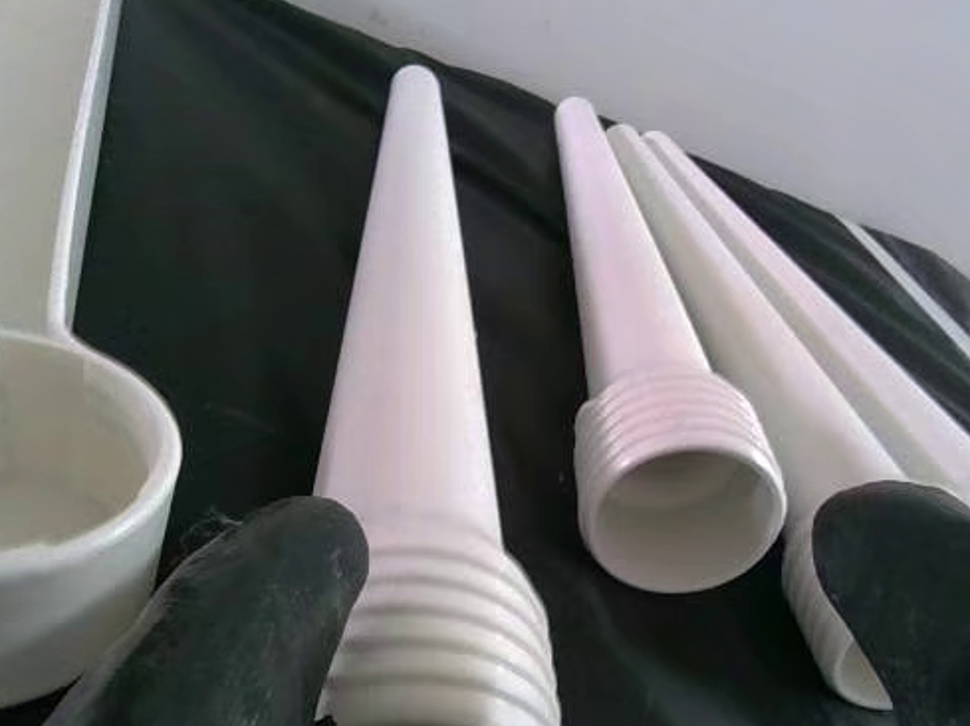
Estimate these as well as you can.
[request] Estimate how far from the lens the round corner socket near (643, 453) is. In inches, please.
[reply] about 7.9 in
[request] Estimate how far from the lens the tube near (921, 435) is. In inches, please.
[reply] about 9.2 in
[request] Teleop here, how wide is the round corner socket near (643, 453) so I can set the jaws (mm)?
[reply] about 52 mm
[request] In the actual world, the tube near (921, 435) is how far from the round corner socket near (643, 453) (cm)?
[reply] about 9.4 cm
